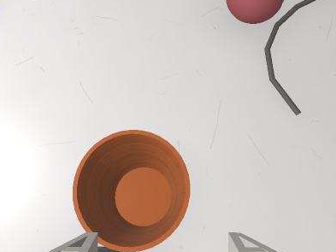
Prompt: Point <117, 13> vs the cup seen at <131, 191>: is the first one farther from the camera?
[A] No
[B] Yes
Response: B

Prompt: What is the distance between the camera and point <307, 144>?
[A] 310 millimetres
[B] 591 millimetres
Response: A

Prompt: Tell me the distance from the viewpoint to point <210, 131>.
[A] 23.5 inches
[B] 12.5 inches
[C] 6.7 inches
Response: B

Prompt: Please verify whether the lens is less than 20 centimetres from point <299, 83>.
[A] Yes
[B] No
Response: B

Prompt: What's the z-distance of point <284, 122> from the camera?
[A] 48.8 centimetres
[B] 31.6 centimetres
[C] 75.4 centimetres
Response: B

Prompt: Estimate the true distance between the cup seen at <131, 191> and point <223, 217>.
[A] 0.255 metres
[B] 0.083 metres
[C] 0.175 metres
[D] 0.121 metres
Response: B

